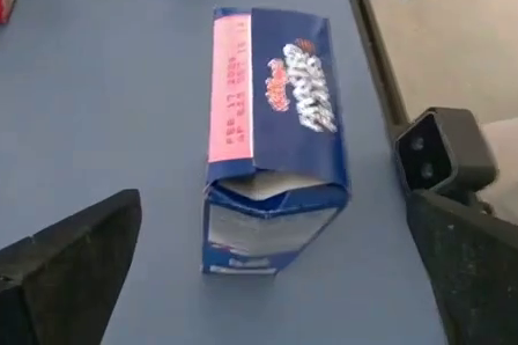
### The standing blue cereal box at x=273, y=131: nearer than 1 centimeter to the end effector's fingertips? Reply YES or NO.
NO

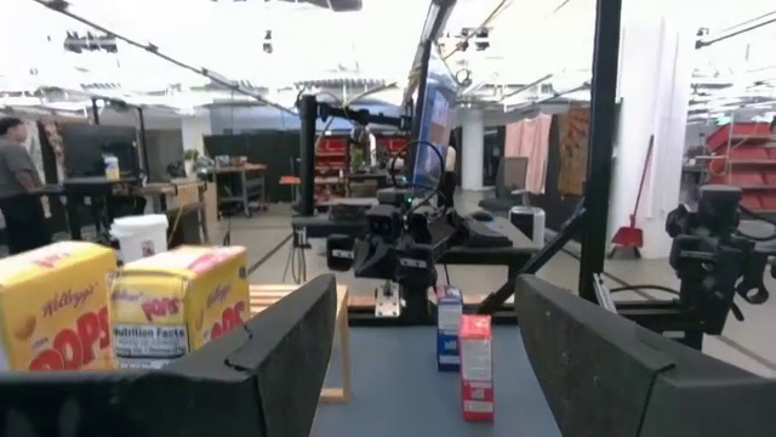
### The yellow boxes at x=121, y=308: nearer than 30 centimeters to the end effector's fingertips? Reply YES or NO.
YES

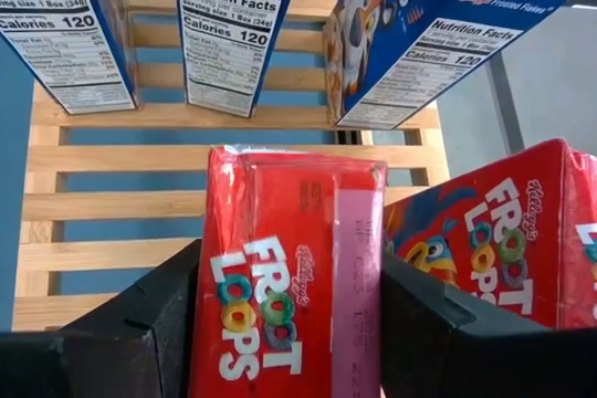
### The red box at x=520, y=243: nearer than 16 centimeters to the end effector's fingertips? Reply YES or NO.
YES

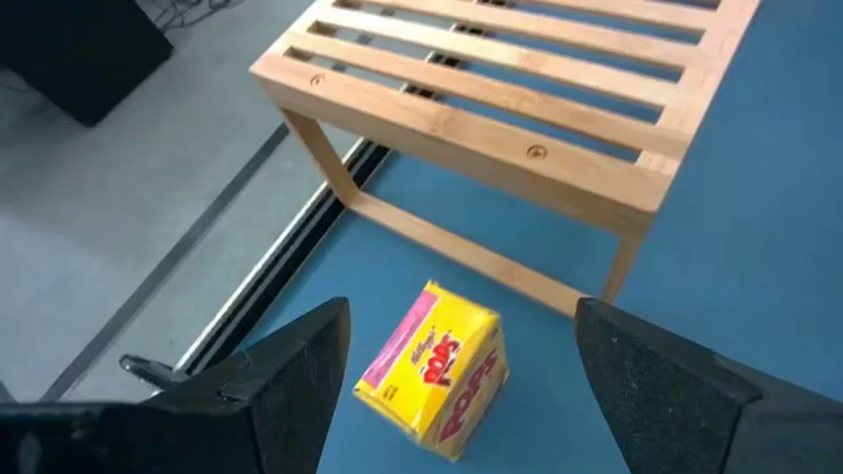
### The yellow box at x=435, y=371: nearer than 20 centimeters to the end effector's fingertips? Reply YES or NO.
YES

